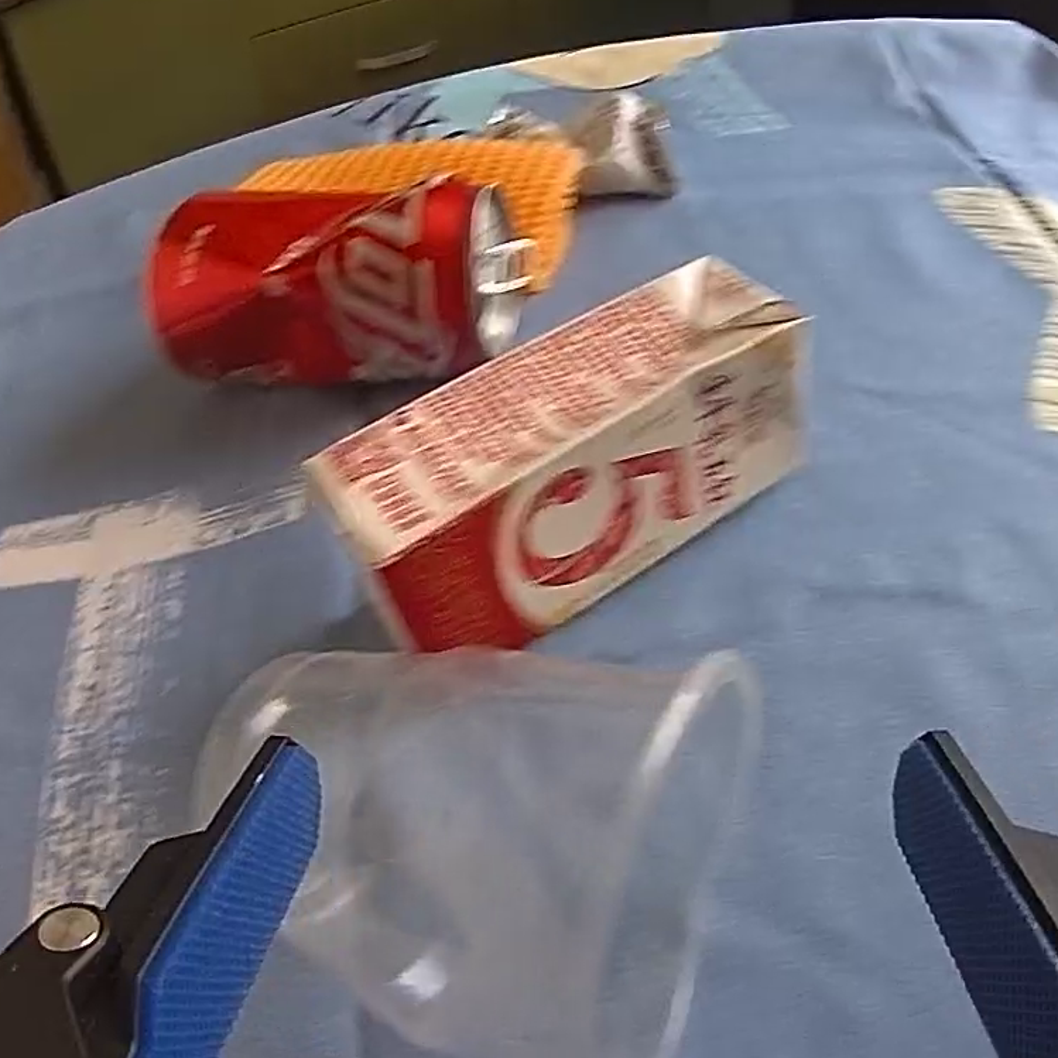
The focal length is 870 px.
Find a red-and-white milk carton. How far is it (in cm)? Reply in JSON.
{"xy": [577, 489], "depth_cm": 18.0}
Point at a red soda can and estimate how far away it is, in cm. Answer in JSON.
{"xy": [336, 291], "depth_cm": 22.8}
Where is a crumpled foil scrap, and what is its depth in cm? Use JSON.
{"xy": [626, 143], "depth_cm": 32.7}
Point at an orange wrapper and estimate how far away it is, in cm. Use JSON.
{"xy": [435, 178], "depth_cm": 23.7}
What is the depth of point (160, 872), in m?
0.08
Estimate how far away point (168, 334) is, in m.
0.24
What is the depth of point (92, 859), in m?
0.17
